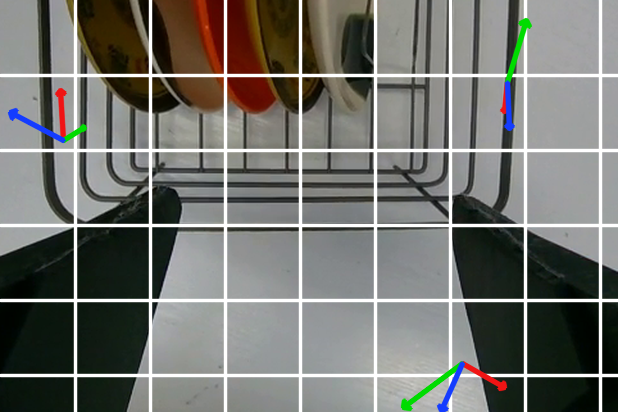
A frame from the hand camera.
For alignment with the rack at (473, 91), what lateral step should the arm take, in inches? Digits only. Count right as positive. 5
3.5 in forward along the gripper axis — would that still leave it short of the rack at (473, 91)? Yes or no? yes
